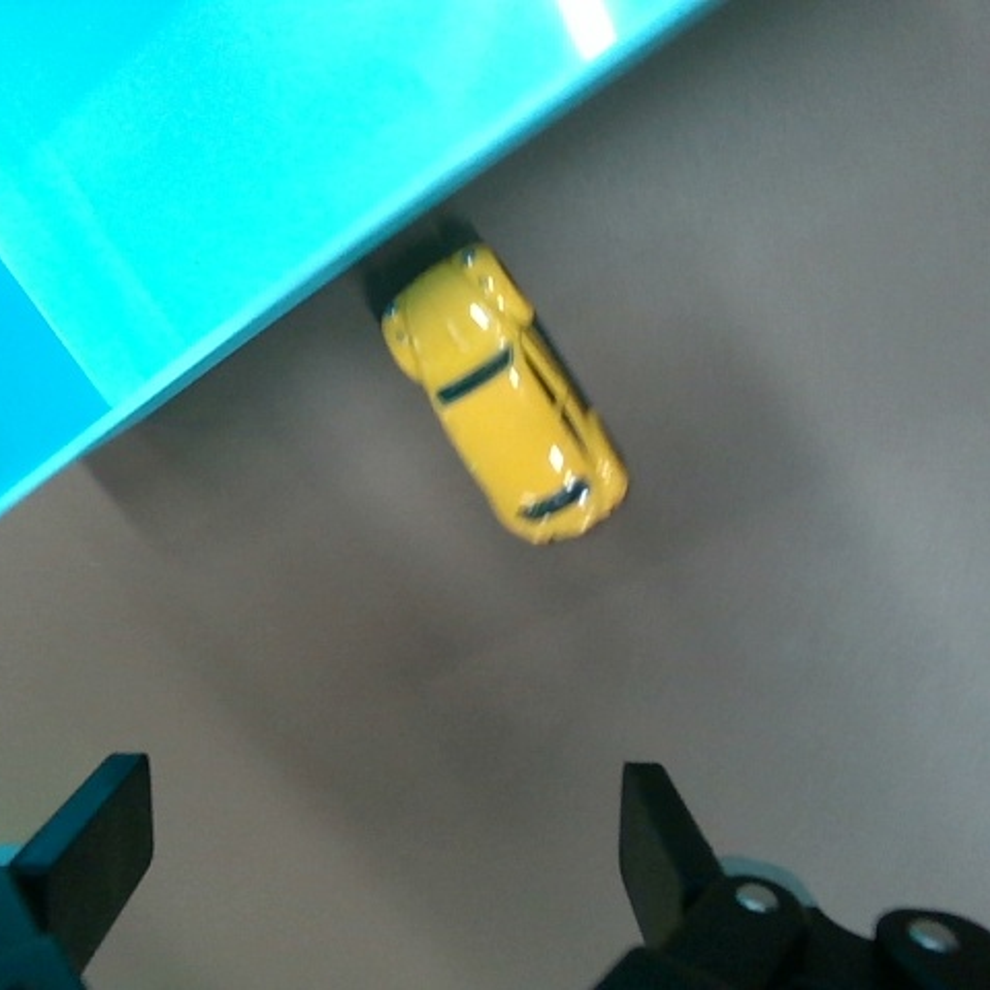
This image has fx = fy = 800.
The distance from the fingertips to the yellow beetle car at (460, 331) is 15.6 cm.
